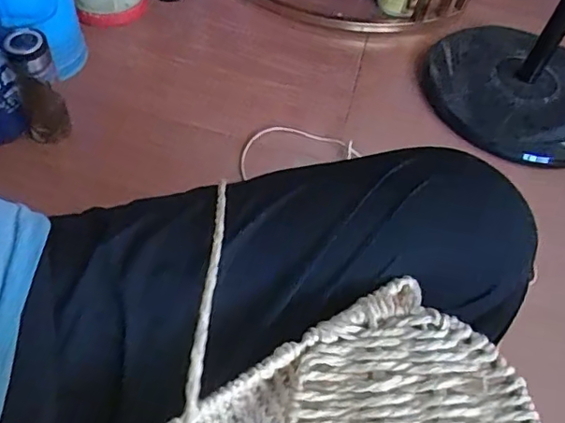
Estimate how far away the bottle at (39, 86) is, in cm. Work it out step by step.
Endpoints: (19, 28), (55, 142)
Actual size ~ 19.1 cm
Size in the image = sqrt((55 - 19)**2 + (142 - 28)**2) = 120 px
Focal length ~ 550 px
Depth = focal length * actual size / size in the image = 550 * 19.1 / 120 = 87.5 cm
